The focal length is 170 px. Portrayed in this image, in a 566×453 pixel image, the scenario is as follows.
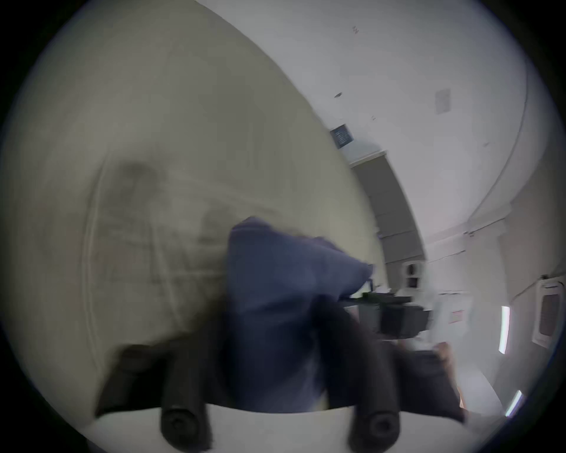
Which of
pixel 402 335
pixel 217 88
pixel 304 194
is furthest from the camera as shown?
pixel 304 194

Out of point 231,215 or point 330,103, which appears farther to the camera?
point 330,103

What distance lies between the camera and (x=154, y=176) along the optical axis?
0.075 m

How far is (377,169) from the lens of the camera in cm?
105.7

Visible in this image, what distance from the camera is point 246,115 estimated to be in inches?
6.97

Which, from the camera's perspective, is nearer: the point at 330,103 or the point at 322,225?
the point at 322,225

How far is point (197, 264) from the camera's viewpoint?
86 mm

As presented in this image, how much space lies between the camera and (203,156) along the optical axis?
11.0 centimetres

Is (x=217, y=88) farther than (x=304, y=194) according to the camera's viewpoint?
No

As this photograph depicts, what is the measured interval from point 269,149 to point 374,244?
0.709 m

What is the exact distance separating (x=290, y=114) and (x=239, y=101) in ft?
0.665

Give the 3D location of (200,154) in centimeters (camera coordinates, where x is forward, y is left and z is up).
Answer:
(10.8, 6.3, 5.5)

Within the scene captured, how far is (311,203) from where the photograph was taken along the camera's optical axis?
255mm

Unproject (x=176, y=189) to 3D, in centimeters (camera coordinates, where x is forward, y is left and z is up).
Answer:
(8.6, 6.5, 2.3)

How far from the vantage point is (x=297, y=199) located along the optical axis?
8.55 inches

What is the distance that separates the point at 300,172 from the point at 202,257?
21.0cm

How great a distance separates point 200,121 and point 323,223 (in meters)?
0.227

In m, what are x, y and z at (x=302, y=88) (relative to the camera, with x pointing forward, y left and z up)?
(0.704, -0.105, 0.760)

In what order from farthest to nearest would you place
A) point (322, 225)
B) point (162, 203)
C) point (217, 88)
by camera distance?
point (322, 225), point (217, 88), point (162, 203)

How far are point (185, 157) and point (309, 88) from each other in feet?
3.162

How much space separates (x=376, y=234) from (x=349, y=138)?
2.327ft

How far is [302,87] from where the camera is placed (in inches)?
27.42

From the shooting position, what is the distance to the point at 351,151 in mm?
1146
